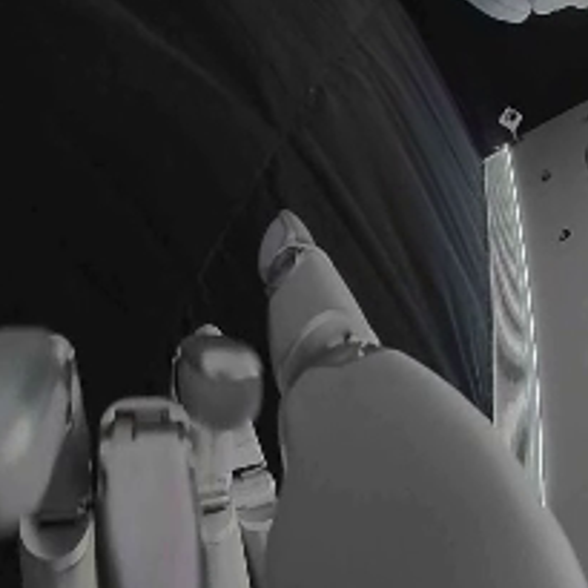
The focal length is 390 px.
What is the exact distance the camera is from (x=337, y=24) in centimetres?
143.3

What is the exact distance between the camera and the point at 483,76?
8.057 ft

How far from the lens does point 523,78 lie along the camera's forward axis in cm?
234.5

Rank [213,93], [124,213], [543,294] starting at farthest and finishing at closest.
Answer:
[543,294]
[213,93]
[124,213]

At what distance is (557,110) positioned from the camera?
235.8 centimetres

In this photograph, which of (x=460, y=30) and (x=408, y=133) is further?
(x=460, y=30)

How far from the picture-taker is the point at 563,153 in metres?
2.124

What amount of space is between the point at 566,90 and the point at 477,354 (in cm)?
195.7

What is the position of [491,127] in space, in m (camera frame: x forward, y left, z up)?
(2.661, -1.471, 1.077)

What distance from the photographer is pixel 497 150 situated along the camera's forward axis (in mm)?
2734

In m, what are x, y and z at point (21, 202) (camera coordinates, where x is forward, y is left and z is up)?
(0.471, 0.381, 0.120)

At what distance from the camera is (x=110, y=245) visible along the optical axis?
55.2 cm

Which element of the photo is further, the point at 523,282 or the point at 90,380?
the point at 523,282

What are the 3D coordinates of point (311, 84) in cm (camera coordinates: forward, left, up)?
(113.5, -4.7, 51.4)

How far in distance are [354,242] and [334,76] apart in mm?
549

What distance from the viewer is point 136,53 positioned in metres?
0.689

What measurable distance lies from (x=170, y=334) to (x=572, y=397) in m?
1.539

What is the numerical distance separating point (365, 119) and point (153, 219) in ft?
3.141

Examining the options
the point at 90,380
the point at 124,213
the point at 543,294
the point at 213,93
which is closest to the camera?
the point at 90,380

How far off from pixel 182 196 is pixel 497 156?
2.755 metres

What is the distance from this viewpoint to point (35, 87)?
525mm

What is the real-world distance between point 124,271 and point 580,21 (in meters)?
2.894

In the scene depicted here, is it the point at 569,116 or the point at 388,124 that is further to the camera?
the point at 569,116
